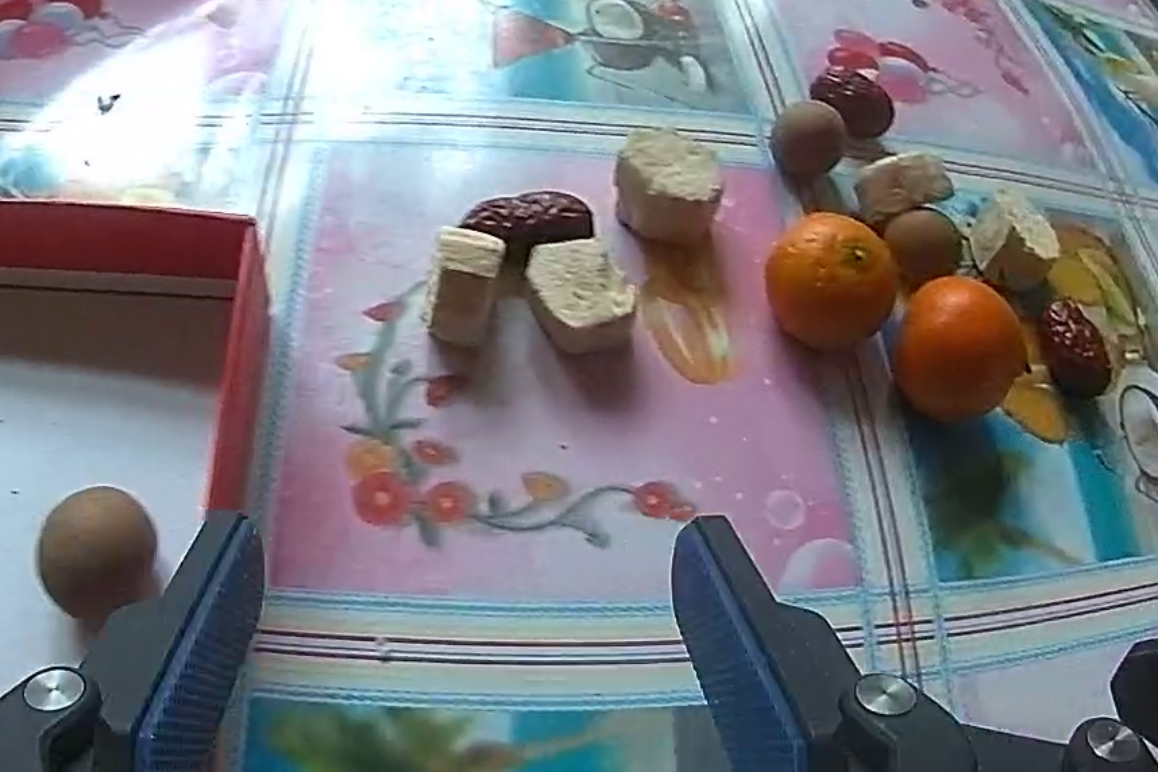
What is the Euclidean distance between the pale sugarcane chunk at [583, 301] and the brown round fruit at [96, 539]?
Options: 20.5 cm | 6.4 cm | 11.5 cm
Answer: 11.5 cm
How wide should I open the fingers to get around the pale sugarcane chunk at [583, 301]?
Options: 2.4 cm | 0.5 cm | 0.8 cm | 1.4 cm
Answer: 2.4 cm
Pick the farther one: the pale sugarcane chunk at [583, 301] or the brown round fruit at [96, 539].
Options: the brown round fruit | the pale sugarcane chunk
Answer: the pale sugarcane chunk
